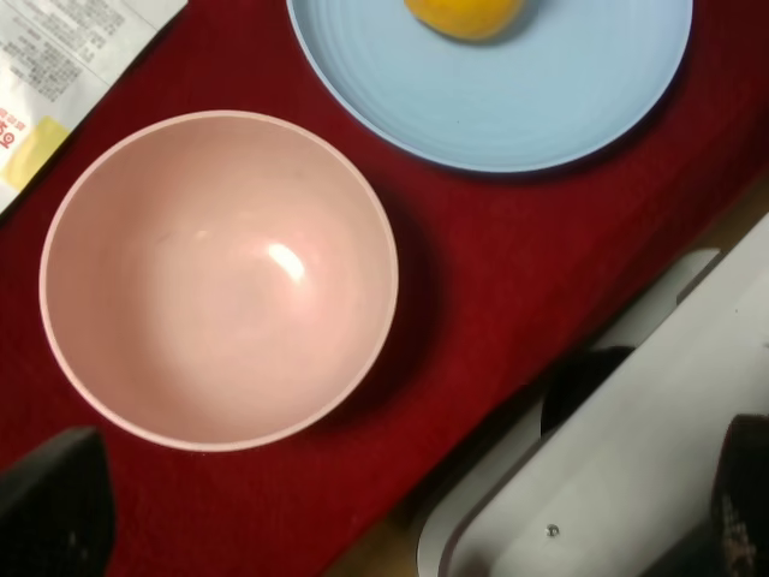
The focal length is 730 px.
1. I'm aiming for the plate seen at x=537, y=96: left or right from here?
right
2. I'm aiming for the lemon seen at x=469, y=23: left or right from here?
right
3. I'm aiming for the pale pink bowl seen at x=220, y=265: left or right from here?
left
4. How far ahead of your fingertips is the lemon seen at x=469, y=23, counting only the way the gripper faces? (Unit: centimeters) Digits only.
31.1
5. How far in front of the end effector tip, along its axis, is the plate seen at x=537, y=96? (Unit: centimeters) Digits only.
31.6
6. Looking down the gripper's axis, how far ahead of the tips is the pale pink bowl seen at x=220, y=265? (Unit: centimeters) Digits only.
24.7
